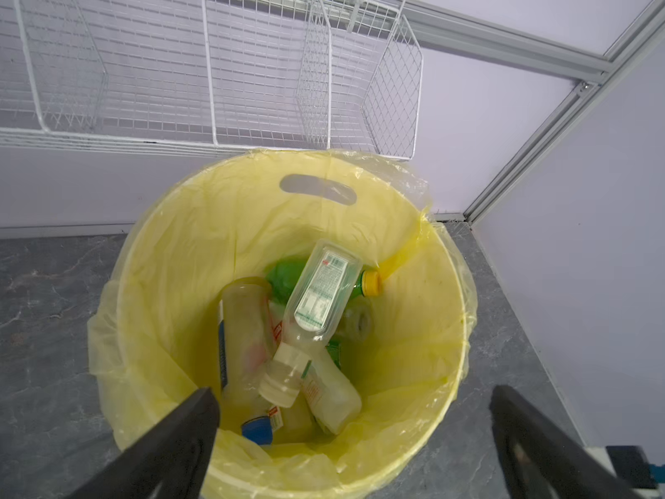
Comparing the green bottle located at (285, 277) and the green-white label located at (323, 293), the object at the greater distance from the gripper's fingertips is the green bottle.
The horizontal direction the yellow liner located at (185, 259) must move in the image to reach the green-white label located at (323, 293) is right.
